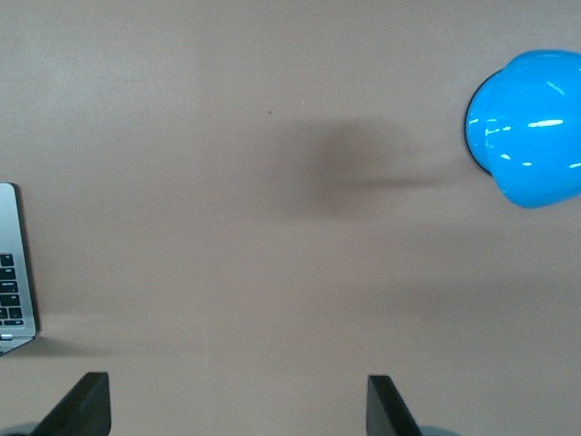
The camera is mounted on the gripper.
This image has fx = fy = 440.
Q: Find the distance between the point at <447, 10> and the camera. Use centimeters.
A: About 52.3 centimeters
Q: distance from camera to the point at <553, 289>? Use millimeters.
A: About 592 millimeters
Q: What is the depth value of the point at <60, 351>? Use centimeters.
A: About 58.8 centimeters
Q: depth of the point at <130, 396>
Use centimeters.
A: About 60.4 centimeters
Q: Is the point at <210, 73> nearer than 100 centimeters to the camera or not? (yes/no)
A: Yes
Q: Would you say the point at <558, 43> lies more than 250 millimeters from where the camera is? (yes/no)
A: Yes
